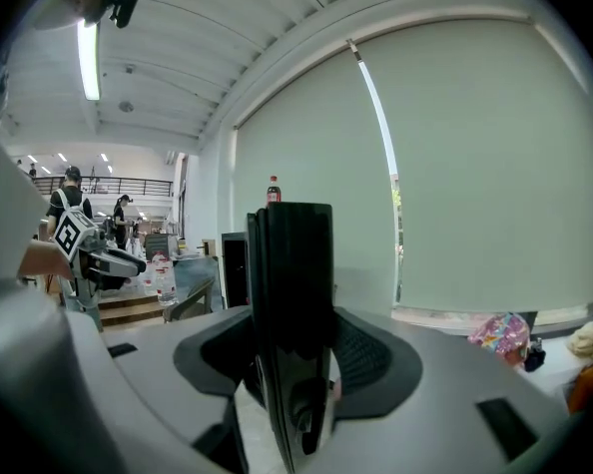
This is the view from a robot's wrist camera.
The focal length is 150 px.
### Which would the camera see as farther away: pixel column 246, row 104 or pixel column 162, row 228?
For pixel column 246, row 104 versus pixel column 162, row 228, the deeper object is pixel column 162, row 228.

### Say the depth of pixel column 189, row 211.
The distance from the camera to pixel column 189, row 211 is 283.4 cm.

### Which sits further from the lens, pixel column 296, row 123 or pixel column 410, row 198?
When pixel column 410, row 198 and pixel column 296, row 123 are compared by camera distance, the farther is pixel column 296, row 123.

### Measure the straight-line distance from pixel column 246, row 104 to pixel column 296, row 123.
As the crow flies, pixel column 246, row 104 to pixel column 296, row 123 is 92.7 cm.

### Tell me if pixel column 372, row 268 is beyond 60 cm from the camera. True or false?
true

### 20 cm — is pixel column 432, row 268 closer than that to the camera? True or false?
false

